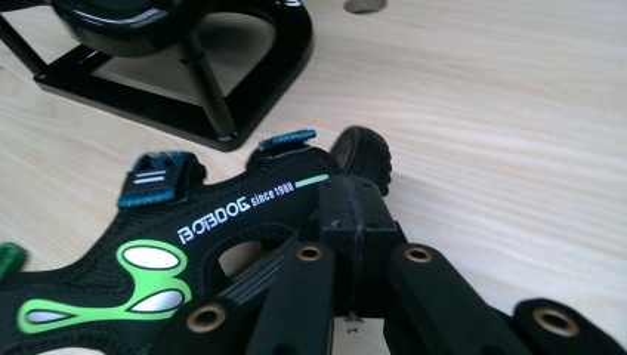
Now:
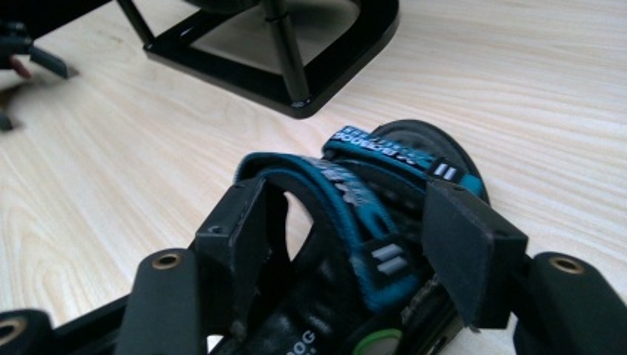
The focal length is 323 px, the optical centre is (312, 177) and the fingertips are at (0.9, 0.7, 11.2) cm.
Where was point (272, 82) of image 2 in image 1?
[194, 116]
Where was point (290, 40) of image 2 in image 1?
[209, 79]
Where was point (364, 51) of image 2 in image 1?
[284, 76]
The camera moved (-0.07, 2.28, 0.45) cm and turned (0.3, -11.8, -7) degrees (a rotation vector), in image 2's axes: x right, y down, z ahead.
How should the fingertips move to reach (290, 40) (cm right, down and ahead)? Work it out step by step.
Same point in image 1: (209, 79)
Lens distortion: small
Without the rotation = (209, 79) rotated by (-0.3, 11.8, 7) degrees = (291, 77)
Shift in y = 77 - 40 = 37 px
Pixels from centre = 77 - 177 = -100 px
Depth = (focal length * move down - pixels from centre * move ahead) / shift = (323 * 2.28 - (-100) * 0.45) / 37 = (736.44 - (-45)) / 37 = 781.44 / 37 = 21.1 cm
Right of the camera = (x - centre x) * depth / focal length = (290 - 312) * 21.1 / 323 = -1.4 cm
Down from the camera = (y - centre y) * depth / focal length = (40 - 177) * 21.1 / 323 = -8.9 cm
From the fingertips = (right, down, depth) - fingertips = (-1.4, -8.9, 21.1) - (0.9, 0.7, 11.2) = (-2.3, -9.6, 9.9) cm
Is that point where the fingertips would close? no
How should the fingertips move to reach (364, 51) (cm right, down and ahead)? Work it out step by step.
Same point in image 1: (284, 76)
Lens distortion: small
Without the rotation = (284, 76) rotated by (-0.3, 11.8, 7) degrees = (363, 79)
Shift in y = 79 - 51 = 28 px
Pixels from centre = 79 - 177 = -98 px
Depth = (focal length * move down - pixels from centre * move ahead) / shift = (323 * 2.28 - (-98) * 0.45) / 28 = (736.44 - (-44.1)) / 28 = 780.54 / 28 = 27.9 cm
Right of the camera = (x - centre x) * depth / focal length = (364 - 312) * 27.9 / 323 = 4.5 cm
Down from the camera = (y - centre y) * depth / focal length = (51 - 177) * 27.9 / 323 = -10.9 cm
From the fingertips = (right, down, depth) - fingertips = (4.5, -10.9, 27.9) - (0.9, 0.7, 11.2) = (3.6, -11.6, 16.7) cm
Is that point where the fingertips would close? no
